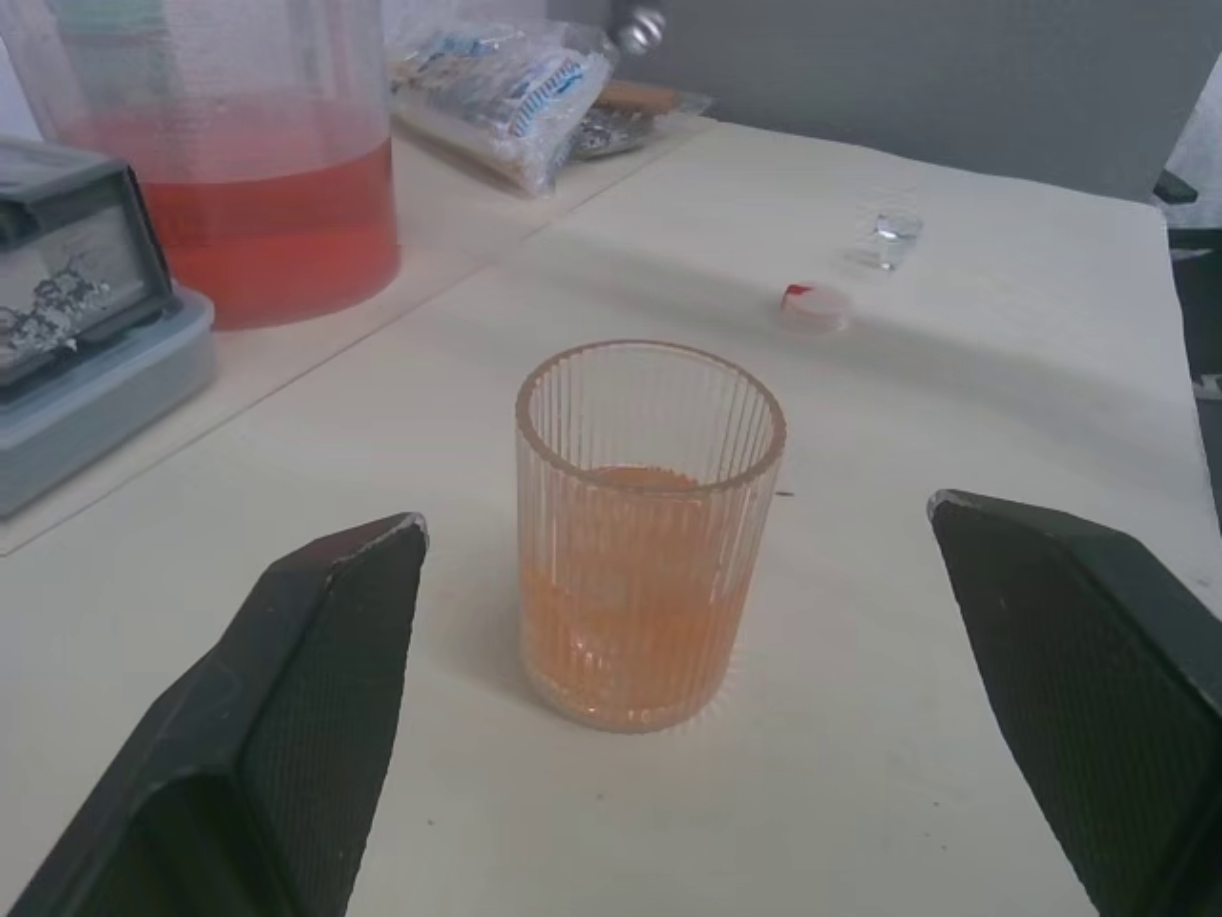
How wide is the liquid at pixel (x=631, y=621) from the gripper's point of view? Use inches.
Probably around 2.4 in.
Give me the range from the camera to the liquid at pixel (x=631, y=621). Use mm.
That's 195 mm.
